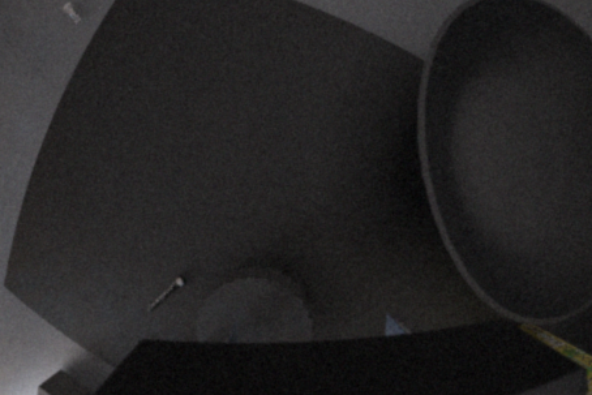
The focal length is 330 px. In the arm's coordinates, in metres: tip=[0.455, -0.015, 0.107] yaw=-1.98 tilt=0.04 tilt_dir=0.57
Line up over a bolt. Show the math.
Bolt: at (167, 292)
Spot straight below the gripper: (309, 312)
Error right in the image ~ -0.076 m
Error up in the image ~ 0.013 m
Image right, in the arm's axes = (cos(yaw), sin(yaw)) = (cos(-1.98), sin(-1.98)) = (-0.398, -0.917)
Image up, in the arm's axes = (-sin(yaw), cos(yaw)) = (0.917, -0.398)
Move = error right * image right + error up * image up = -0.076 * (-0.398, -0.917) + 0.013 * (0.917, -0.398) = (0.042, 0.065) m
New position = tip + move = (0.455, -0.015) + (0.042, 0.065) = (0.497, 0.050) m
Distance to move = sqrt(0.042**2 + 0.065**2) = 0.077 m
Lined up already (within 0.02 m)? 0.077 >= 0.02, so no
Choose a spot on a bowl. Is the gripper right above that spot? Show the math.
Bowl: at (528, 157)
Spot straight below the gripper: (309, 312)
Error right in the image ~ 0.139 m
Error up in the image ~ 0.084 m
Image right, in the arm's axes = (cos(yaw), sin(yaw)) = (cos(-1.98), sin(-1.98)) = (-0.398, -0.917)
Image up, in the arm's axes = (-sin(yaw), cos(yaw)) = (0.917, -0.398)
Move = error right * image right + error up * image up = 0.139 * (-0.398, -0.917) + 0.084 * (0.917, -0.398) = (0.022, -0.161) m
New position = tip + move = (0.455, -0.015) + (0.022, -0.161) = (0.477, -0.176) m
Distance to move = sqrt(0.022**2 + (-0.161)**2) = 0.162 m
Lined up (within 0.02 m)? 0.162 >= 0.02, so no
